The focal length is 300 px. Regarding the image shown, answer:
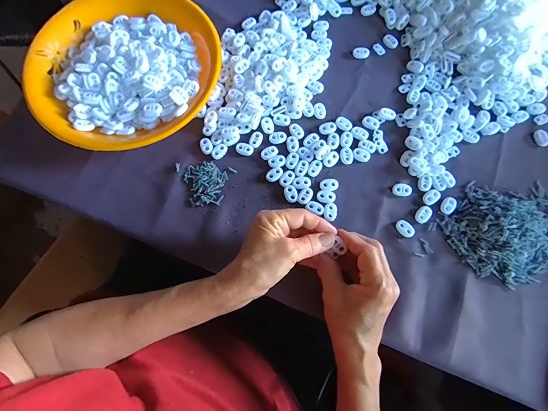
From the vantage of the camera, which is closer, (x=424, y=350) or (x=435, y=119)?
(x=424, y=350)

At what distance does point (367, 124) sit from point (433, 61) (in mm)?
136

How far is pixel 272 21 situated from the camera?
434 millimetres

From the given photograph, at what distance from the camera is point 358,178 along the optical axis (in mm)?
378

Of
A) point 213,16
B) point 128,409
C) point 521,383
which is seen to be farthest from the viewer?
point 213,16

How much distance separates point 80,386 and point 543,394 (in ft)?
1.47

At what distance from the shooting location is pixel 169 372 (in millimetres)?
290

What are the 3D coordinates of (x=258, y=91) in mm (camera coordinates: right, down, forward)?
(-21, -151, 399)

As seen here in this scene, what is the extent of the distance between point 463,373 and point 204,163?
1.229 feet

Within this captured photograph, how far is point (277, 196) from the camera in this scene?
1.220 ft

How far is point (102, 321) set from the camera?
275mm

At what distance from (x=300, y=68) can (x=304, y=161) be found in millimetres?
133

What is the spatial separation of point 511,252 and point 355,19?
37.5 cm

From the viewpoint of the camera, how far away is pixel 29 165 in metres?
0.39

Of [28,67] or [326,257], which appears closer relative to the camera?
[326,257]

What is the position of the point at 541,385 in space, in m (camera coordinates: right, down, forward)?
(0.285, 0.192, 0.320)

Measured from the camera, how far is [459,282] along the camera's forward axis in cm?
34.6

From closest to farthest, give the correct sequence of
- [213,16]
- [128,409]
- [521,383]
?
[128,409] < [521,383] < [213,16]

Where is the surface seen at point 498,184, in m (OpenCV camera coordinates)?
(0.281, -0.027, 0.378)

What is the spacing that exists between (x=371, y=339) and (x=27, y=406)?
271 mm

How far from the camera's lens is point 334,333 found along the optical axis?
289 mm

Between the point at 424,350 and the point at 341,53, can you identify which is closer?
the point at 424,350

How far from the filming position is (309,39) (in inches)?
16.87
